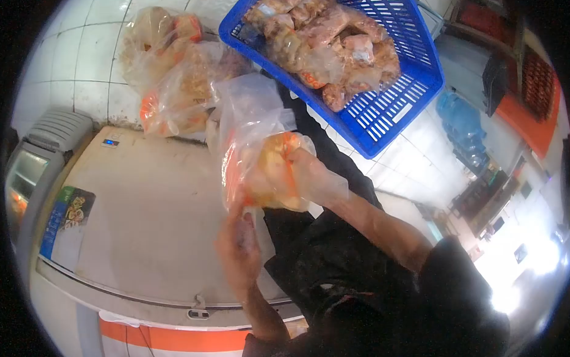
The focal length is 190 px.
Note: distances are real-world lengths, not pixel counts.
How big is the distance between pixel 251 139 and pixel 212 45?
1.418 ft

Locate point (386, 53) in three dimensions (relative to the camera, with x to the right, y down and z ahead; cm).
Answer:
(44.5, -55.7, 59.9)

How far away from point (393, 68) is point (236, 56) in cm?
66.6

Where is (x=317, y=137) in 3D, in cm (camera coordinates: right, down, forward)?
(11.1, -14.4, 63.4)

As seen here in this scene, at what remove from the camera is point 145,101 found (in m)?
0.55

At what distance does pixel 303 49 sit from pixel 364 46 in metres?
0.27

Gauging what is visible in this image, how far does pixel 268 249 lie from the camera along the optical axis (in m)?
0.58

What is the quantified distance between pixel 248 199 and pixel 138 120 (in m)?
0.89

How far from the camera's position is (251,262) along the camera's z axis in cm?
26.4

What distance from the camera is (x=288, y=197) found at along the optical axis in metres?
0.32

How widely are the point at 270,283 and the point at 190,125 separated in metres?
0.74

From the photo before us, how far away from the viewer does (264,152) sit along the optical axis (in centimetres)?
32.1

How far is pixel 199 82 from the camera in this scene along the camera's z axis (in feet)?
1.69

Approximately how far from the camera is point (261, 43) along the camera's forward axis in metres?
0.55

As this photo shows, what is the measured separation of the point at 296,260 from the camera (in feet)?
1.50

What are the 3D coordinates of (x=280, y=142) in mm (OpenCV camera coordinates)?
(-9, -68, 354)

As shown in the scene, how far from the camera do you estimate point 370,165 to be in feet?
4.93
